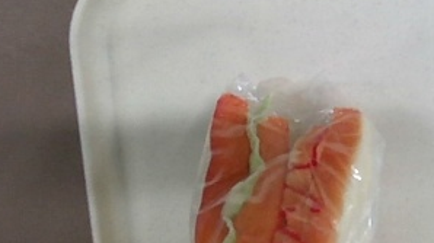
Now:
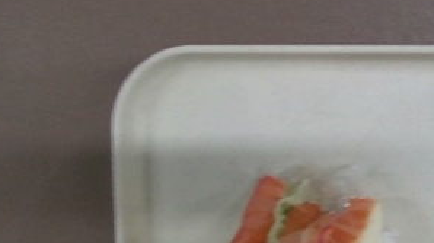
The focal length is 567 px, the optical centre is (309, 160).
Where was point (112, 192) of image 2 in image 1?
[77, 123]
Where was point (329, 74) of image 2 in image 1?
out of view
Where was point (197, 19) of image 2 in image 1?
out of view
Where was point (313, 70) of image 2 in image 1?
out of view
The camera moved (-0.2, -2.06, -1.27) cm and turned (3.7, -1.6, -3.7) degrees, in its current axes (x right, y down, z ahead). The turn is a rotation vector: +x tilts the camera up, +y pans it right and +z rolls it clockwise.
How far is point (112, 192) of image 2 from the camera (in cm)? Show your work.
In image 1: (77, 123)
Lens distortion: small
Corrected for the turn = (77, 123) rotated by (-3.7, 1.6, 3.7) degrees = (98, 146)
Shift in y = 146 − 192 = -46 px
Pixels from centre = 146 − 160 = -14 px
Depth = (focal length × move down − pixels from centre × move ahead) / shift = (567 × (-2.06) − (-14) × (-1.27)) / (-46) = (-1168.02 − 17.78) / (-46) = -1185.8 / (-46) = 25.8 cm
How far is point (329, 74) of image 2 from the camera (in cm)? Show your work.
In image 1: out of view, so can't triangulate
Estimated depth ≈ 23.7 cm
